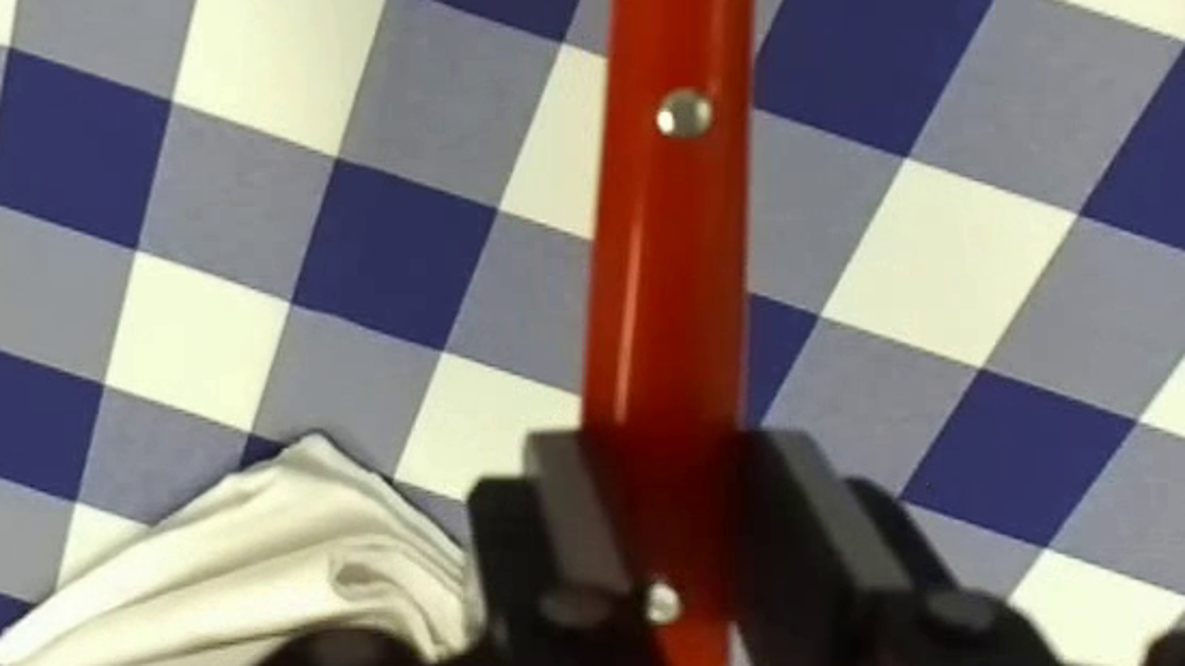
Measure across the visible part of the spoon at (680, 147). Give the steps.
Real size ≈ 1.5 cm
Opposite edges: (600, 143), (748, 151)
Size in pixels = √((748 − 600)² + (151 − 143)²) = 148 px
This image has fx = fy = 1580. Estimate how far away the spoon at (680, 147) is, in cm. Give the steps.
Depth = focal length × real size ÷ size in pixels = 1580 × 1.5 ÷ 148 = 16.0 cm
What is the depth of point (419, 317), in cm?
39.6
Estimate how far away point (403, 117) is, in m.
0.366
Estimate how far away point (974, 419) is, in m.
0.388
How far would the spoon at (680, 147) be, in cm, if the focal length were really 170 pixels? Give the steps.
Depth = focal length × real size ÷ size in pixels = 170 × 1.5 ÷ 148 = 1.7 cm
